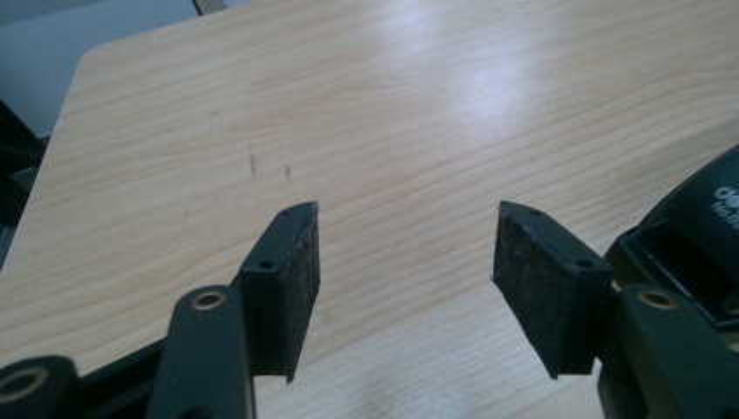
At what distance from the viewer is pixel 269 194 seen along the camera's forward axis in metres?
0.223

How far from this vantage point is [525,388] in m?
0.139

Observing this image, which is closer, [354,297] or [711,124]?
[354,297]

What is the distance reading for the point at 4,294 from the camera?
0.661 ft

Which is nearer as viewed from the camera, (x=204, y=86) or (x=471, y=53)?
(x=471, y=53)

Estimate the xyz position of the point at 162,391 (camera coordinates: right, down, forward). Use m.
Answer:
(-0.027, 0.024, 0.049)

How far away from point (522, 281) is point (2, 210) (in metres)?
1.538

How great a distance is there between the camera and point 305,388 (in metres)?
0.150

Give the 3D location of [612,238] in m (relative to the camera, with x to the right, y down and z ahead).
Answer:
(0.112, 0.013, 0.174)

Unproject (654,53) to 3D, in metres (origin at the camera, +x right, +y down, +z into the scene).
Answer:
(0.198, -0.109, 0.262)

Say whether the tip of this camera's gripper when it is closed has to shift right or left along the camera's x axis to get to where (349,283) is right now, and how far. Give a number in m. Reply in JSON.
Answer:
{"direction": "left", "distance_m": 0.019}

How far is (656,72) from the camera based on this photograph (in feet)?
0.815

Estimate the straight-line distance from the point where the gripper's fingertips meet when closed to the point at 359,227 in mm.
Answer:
86

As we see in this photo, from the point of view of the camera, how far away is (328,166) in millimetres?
232

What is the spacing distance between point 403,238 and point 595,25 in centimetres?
25.0

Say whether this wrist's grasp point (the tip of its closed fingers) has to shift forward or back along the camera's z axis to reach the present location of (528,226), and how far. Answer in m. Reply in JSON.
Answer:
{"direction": "back", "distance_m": 0.026}

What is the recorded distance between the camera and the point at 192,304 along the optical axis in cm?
6.6

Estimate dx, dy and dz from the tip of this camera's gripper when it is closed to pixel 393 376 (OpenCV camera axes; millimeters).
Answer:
(-1, 58, 35)

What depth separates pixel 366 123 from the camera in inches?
9.99

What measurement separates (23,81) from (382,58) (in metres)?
1.363

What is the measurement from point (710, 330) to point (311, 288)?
75 mm

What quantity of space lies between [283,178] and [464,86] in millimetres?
142

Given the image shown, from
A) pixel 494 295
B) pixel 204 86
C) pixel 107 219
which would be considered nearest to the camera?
pixel 494 295

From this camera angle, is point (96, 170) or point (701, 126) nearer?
point (701, 126)

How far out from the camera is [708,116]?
21.6 centimetres

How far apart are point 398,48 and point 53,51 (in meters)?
1.293

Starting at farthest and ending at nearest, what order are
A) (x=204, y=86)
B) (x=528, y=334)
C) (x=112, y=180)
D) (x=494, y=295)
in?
(x=204, y=86), (x=112, y=180), (x=494, y=295), (x=528, y=334)
